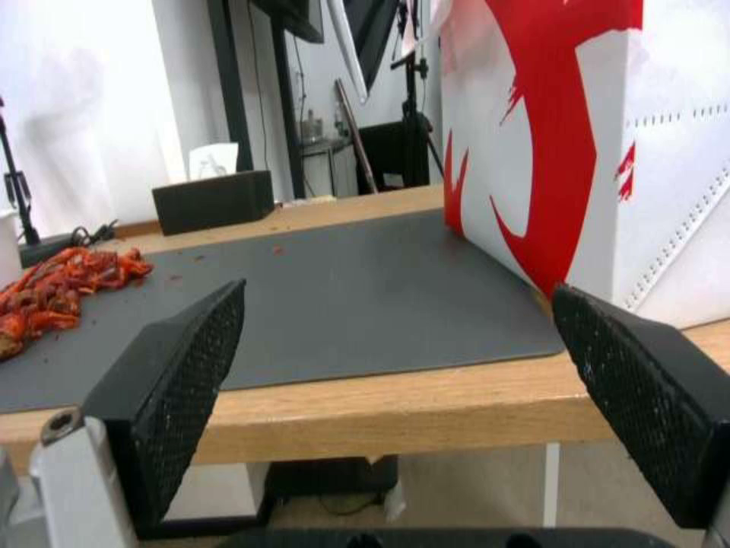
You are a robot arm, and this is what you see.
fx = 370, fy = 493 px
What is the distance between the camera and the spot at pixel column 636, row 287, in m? 0.200 metres.
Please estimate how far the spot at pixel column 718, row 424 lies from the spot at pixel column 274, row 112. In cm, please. 143.6 centimetres.
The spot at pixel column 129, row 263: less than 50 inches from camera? Yes.
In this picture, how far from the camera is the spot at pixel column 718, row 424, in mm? 64 millimetres.
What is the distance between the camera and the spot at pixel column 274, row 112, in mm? 1359 millimetres.
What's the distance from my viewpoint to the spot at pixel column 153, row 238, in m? 0.795 metres.
